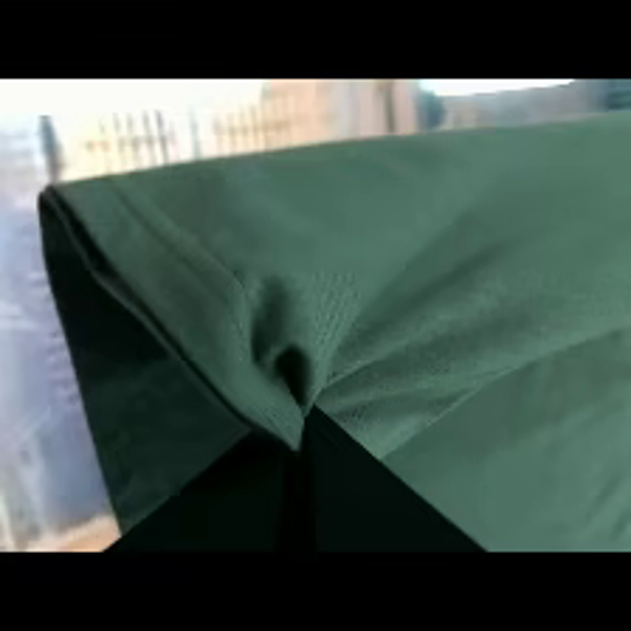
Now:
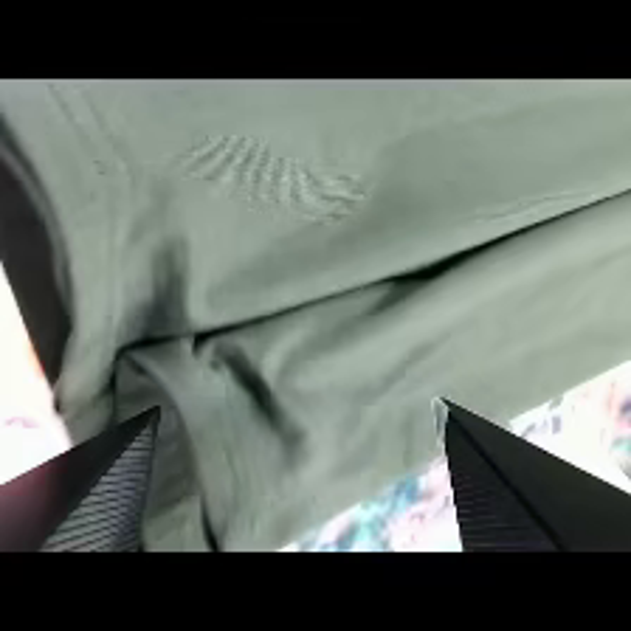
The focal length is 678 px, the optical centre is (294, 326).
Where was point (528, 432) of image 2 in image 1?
out of view
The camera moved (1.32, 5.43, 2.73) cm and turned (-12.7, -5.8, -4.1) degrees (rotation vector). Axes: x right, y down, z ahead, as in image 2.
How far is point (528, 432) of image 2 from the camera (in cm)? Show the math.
Match in image 1: out of view, so can't triangulate
Depth ≈ 34.3 cm
